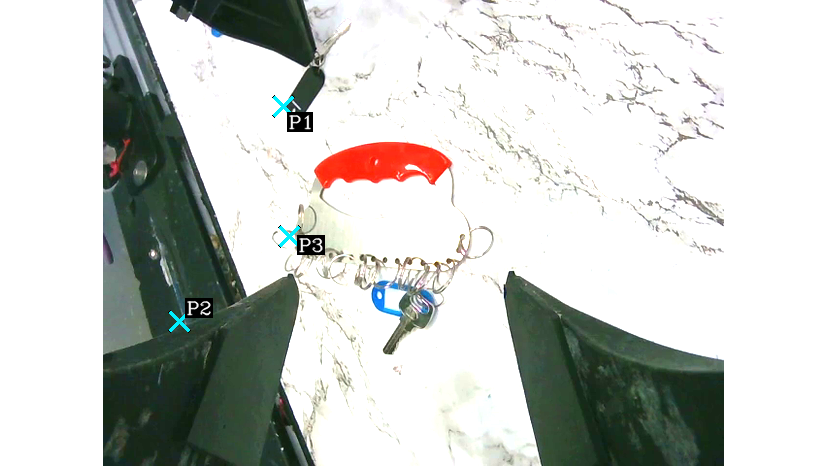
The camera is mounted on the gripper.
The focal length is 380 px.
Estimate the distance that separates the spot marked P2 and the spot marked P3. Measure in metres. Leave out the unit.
0.176
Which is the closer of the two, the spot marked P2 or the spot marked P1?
spot marked P1
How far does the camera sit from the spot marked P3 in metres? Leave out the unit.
0.319
